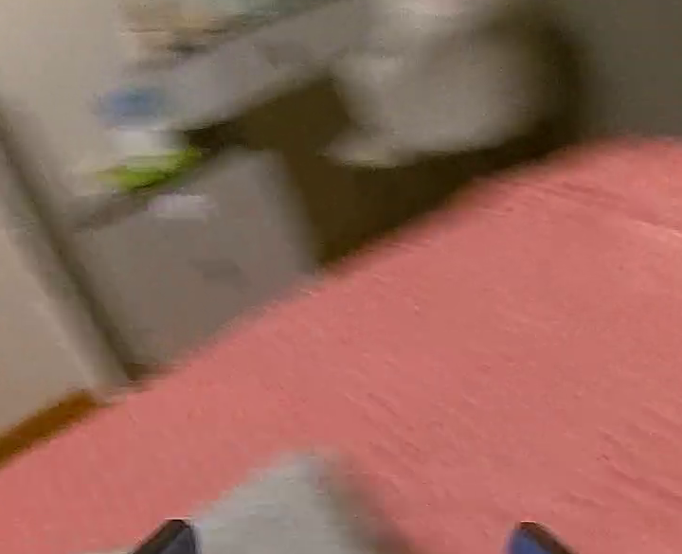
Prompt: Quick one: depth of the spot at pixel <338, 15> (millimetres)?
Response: 1502 mm

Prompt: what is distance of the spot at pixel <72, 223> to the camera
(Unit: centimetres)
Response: 171.1 cm

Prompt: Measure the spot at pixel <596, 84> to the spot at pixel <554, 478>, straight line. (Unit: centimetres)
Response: 141.1 cm

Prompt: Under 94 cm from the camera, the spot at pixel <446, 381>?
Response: yep

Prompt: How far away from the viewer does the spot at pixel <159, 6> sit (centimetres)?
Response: 172.1 cm

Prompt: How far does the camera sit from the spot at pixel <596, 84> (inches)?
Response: 60.6 in

